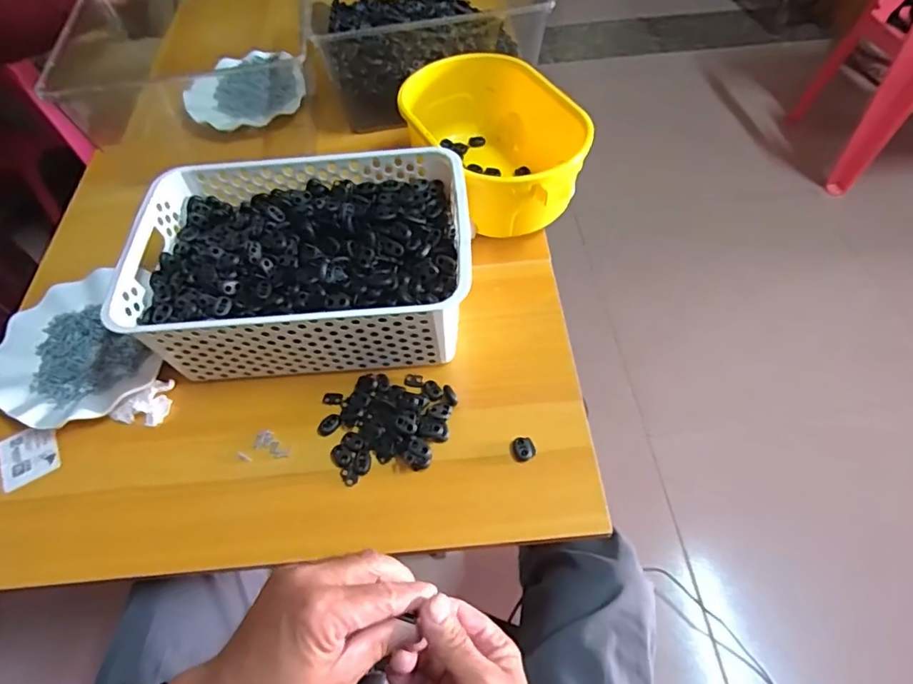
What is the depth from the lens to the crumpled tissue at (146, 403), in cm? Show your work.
Edge pixels: (110, 417), (174, 380)
Physical size parallel to the image plane ≈ 7.1 cm
Apparent size = √((174 − 110)² + (417 − 380)²) = 74 px
Focal length ≈ 550 px
Distance = focal length × physical size ÷ apparent size = 550 × 7.1 ÷ 74 = 52.8 cm
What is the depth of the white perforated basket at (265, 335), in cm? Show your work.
Edge pixels: (111, 285), (472, 254)
Physical size parallel to the image plane ≈ 36.2 cm
Apparent size = √((472 − 111)² + (285 − 254)²) = 362 px
Distance = focal length × physical size ÷ apparent size = 550 × 36.2 ÷ 362 = 55.0 cm
